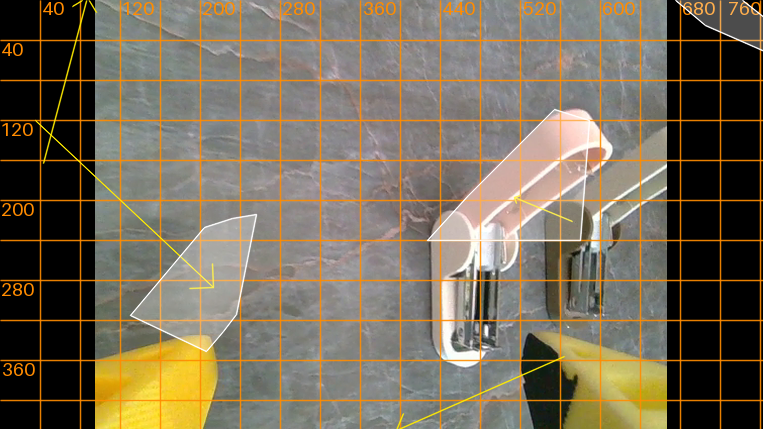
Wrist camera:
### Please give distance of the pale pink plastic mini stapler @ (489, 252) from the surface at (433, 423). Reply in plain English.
7.7 cm or so.

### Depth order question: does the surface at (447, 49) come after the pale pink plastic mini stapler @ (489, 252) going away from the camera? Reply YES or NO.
YES

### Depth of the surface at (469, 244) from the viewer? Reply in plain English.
Maybe 15.7 cm.

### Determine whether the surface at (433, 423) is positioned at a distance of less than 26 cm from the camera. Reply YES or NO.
YES

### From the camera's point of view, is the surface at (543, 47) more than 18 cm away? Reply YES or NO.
YES

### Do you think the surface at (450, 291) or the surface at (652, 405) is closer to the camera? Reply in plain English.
Looks like the surface at (652, 405).

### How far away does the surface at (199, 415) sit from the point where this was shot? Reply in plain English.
Approximately 8.7 cm.

